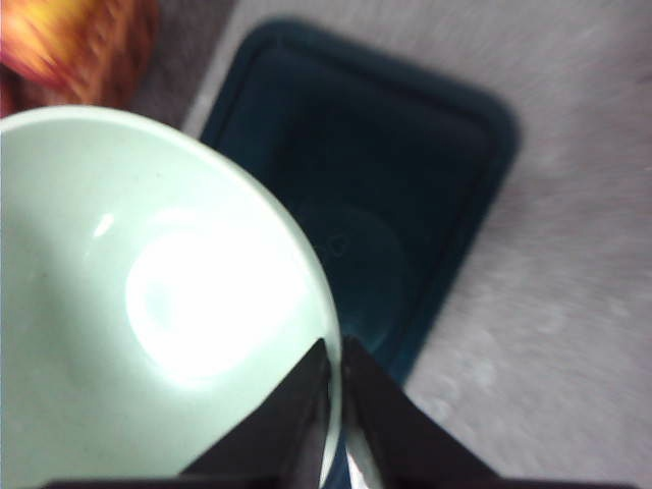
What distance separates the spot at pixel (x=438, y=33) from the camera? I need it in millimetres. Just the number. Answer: 241
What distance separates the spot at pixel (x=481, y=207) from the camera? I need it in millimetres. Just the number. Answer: 233
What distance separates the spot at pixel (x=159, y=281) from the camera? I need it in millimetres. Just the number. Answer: 167
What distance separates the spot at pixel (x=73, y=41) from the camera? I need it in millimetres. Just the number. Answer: 225
